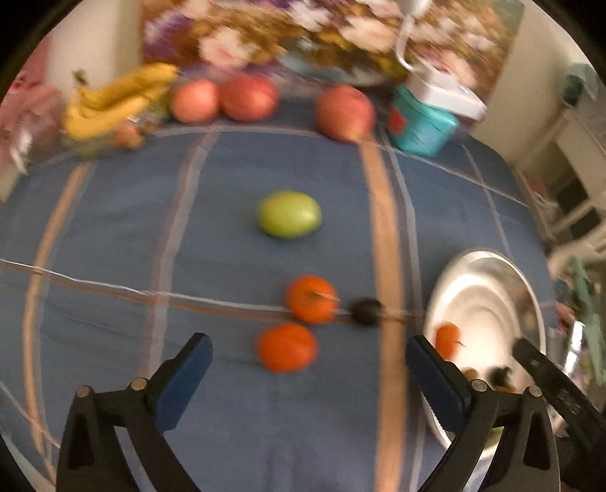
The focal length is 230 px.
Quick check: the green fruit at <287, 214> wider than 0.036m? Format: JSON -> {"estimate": true}
